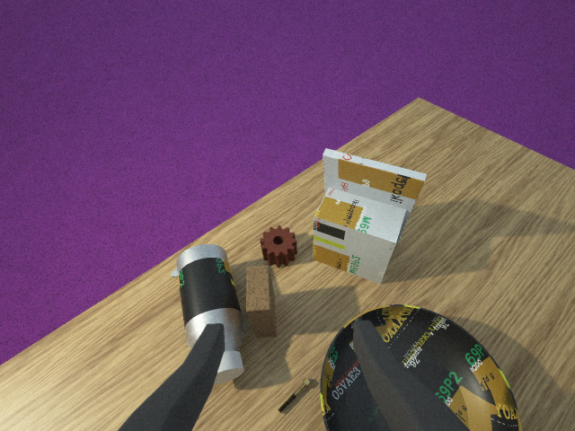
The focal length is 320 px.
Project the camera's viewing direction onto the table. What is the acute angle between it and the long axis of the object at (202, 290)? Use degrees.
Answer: 15
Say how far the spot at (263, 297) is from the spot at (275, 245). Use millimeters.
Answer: 80
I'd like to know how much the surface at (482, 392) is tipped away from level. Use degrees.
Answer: 45
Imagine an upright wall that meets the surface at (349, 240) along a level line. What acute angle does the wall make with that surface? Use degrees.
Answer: 0
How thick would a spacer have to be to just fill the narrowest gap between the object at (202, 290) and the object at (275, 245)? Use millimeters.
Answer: 33
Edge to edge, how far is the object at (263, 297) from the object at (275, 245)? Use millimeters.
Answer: 31
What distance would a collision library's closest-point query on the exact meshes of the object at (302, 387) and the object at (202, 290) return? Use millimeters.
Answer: 37
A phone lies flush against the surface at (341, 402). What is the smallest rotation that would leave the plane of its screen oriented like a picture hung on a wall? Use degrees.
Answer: 59
